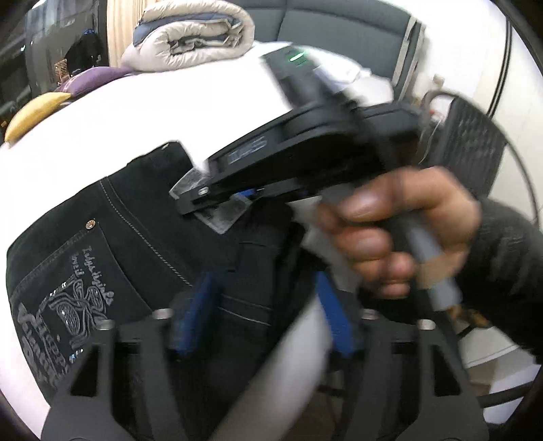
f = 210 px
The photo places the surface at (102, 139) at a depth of thirty-six centimetres.
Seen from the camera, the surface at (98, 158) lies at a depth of thirty-one centimetres.
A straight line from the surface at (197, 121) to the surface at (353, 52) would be one hundred forty-six centimetres long.
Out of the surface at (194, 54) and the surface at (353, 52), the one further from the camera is the surface at (353, 52).
